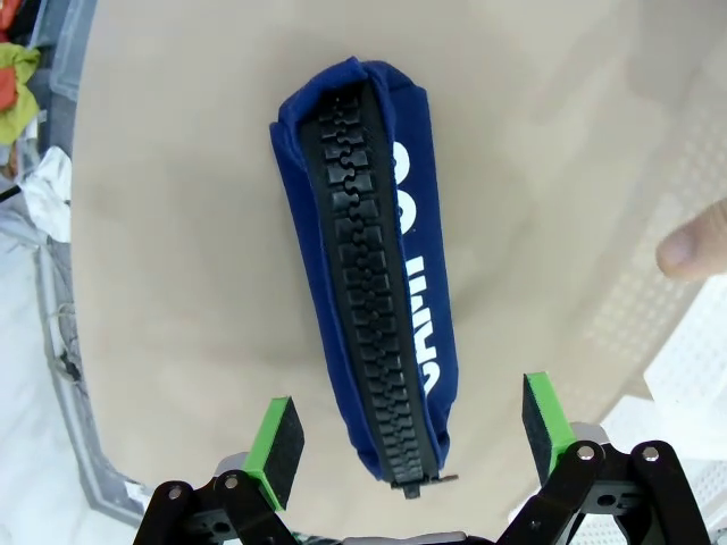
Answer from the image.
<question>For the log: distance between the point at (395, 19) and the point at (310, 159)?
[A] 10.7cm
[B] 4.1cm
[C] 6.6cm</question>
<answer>A</answer>
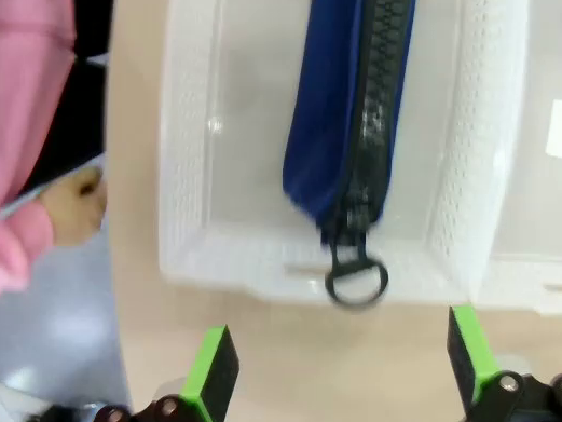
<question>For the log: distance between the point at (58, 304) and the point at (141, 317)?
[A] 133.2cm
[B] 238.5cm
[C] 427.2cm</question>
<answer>A</answer>
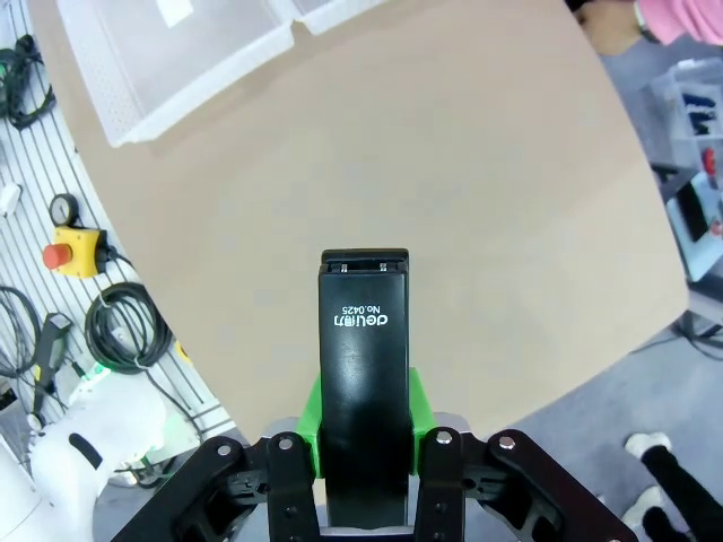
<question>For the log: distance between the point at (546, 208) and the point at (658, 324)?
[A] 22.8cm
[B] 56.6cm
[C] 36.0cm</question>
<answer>A</answer>
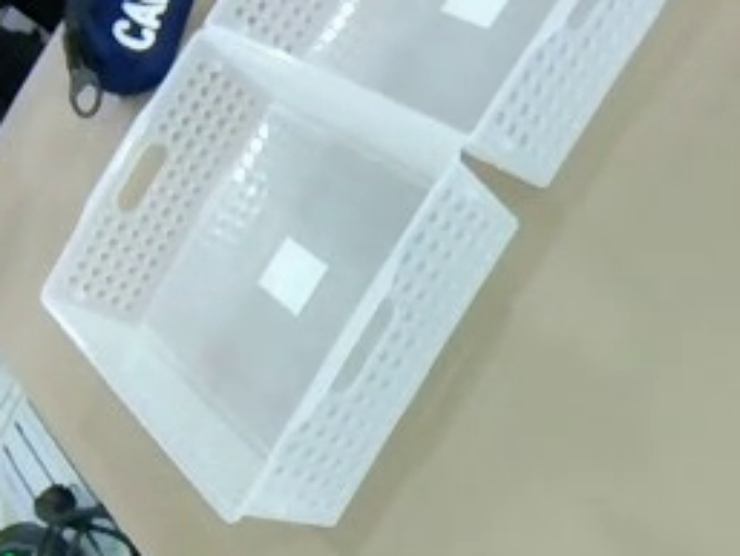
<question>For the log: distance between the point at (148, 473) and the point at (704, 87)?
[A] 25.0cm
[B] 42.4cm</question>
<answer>B</answer>
